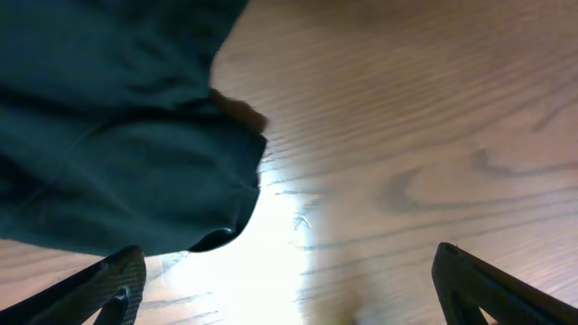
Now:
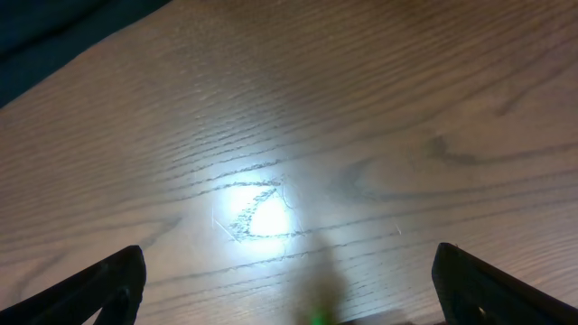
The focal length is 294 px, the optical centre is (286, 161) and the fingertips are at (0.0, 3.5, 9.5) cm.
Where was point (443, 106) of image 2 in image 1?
[488, 120]
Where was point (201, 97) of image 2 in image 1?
[265, 101]
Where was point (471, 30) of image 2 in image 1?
[519, 51]
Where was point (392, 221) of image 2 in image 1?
[430, 231]
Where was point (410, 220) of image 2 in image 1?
[446, 230]
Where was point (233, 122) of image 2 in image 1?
[291, 128]
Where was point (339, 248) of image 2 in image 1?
[378, 258]
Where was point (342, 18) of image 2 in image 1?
[409, 33]
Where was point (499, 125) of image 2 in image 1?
[535, 139]
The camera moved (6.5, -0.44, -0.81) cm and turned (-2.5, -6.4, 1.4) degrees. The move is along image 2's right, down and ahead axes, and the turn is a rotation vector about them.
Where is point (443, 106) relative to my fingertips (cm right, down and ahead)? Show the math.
Match in image 1: (488, 120)
Lens distortion: small
Without the rotation = (488, 120) rotated by (2.5, 6.4, -1.4) degrees = (541, 97)
Shift in x = 541 − 443 = 98 px
Pixels from centre = 541 − 286 = 255 px
Depth = (focal length × move right − pixels from centre × move ahead) / shift = (294 × 6.5 − 255 × (-0.81)) / 98 = (1911 − (-206.55)) / 98 = 2117.55 / 98 = 21.6 cm
Right of the camera ≈ 11.7 cm
Down from the camera ≈ -4.1 cm
Offset = (right, down, depth) − fingertips = (11.7, -4.1, 21.6) − (0.0, 3.5, 9.5) = (11.7, -7.6, 12.1) cm
Between the fingers? no
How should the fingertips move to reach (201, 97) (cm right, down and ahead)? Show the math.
Match in image 1: (265, 101)
Lens distortion: small
Without the rotation = (265, 101) rotated by (2.5, 6.4, -1.4) degrees = (296, 88)
Shift in x = 296 − 201 = 95 px
Pixels from centre = 296 − 286 = 10 px
Depth = (focal length × move right − pixels from centre × move ahead) / shift = (294 × 6.5 − 10 × (-0.81)) / 95 = (1911 − (-8.1)) / 95 = 1919.1 / 95 = 20.2 cm
Right of the camera = (x − centre x) × depth / focal length = (201 − 286) × 20.2 / 294 = -5.8 cm
Down from the camera = (y − centre y) × depth / focal length = (97 − 161) × 20.2 / 294 = -4.4 cm
Offset = (right, down, depth) − fingertips = (-5.8, -4.4, 20.2) − (0.0, 3.5, 9.5) = (-5.8, -7.9, 10.7) cm
Between the fingers? no
